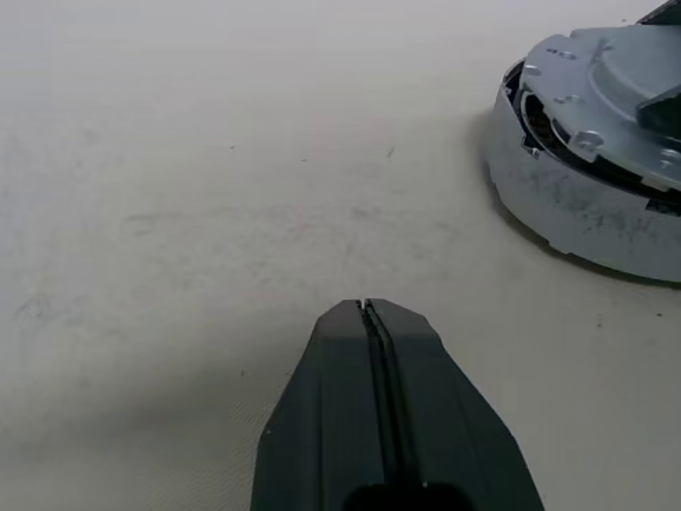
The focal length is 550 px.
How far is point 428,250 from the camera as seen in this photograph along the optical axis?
0.501ft

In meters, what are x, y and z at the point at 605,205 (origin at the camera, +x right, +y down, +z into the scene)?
(0.065, -0.012, 0.136)

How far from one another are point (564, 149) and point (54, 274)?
13.8 cm

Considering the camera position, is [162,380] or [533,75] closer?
[162,380]

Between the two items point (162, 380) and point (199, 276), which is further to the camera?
point (199, 276)

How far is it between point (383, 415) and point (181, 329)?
0.078m

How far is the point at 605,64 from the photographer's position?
15.0 cm

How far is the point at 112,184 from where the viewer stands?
0.170 metres

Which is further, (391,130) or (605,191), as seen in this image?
(391,130)

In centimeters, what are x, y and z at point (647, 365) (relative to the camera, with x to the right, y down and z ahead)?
(7.2, 2.6, 12.8)

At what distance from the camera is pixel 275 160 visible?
0.180 m

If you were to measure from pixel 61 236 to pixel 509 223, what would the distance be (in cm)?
13.0

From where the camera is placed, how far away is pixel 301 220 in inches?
6.30

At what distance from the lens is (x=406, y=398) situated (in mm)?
66

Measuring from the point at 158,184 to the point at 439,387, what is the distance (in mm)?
130

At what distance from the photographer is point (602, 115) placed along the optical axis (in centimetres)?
14.1

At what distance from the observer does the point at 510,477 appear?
0.061 m
